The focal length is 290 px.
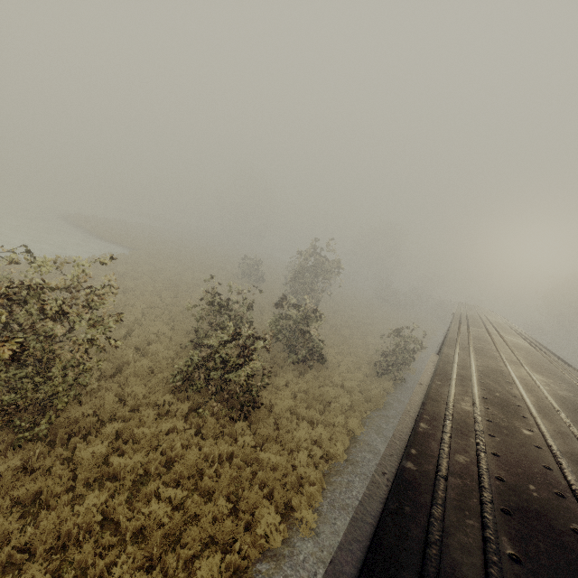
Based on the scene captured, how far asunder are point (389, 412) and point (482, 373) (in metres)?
9.70

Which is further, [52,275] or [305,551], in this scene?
[52,275]

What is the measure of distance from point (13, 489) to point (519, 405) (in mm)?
8745

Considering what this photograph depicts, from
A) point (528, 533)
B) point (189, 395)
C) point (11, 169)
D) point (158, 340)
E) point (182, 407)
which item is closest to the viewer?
point (528, 533)

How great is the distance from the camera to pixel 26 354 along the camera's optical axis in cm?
645

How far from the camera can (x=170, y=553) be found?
560 cm

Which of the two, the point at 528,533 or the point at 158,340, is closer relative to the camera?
the point at 528,533

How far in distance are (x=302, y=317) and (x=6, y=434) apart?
36.7 feet

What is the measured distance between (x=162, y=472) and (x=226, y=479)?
5.52ft

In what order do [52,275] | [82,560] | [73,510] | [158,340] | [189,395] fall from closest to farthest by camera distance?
[82,560] < [73,510] < [189,395] < [158,340] < [52,275]

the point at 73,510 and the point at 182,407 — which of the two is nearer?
the point at 73,510

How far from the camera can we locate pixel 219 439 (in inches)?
354

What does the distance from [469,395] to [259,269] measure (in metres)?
27.4

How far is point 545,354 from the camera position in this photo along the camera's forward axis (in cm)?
800

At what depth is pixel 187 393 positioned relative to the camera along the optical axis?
10008 mm

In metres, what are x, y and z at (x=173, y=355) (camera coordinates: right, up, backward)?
(-4.87, -2.80, -12.21)

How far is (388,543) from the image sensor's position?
135cm

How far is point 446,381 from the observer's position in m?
3.75

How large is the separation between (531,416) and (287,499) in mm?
6605

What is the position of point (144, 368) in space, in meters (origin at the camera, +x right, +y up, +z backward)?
(-5.30, -2.91, -10.62)

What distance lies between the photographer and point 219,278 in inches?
1088

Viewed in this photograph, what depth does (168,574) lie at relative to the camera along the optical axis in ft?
17.9

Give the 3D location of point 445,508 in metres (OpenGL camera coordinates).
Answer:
(0.88, -1.22, -1.61)
